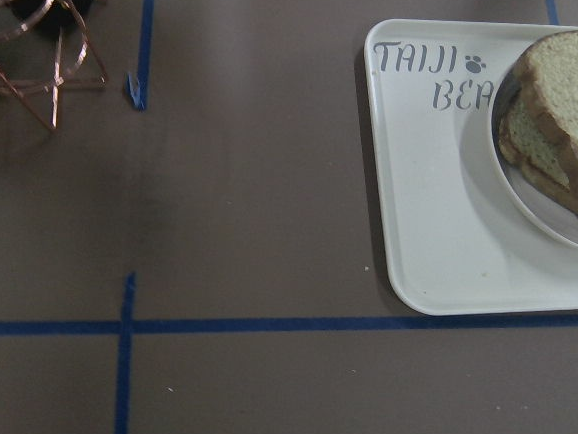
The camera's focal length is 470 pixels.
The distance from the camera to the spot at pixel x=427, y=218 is 39 centimetres.
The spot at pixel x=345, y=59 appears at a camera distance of 43 centimetres.
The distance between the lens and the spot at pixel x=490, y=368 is 36 centimetres.
